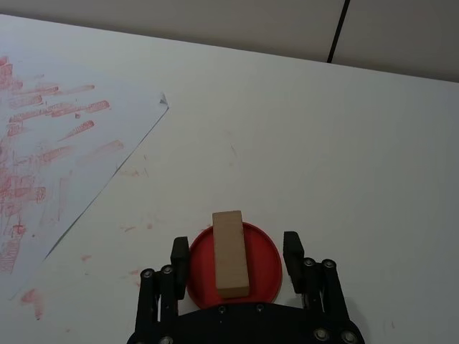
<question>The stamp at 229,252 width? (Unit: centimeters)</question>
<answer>1.9 cm</answer>
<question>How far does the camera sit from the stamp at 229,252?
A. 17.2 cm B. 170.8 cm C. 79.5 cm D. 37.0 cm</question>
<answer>A. 17.2 cm</answer>
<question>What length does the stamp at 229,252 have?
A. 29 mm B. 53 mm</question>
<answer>B. 53 mm</answer>
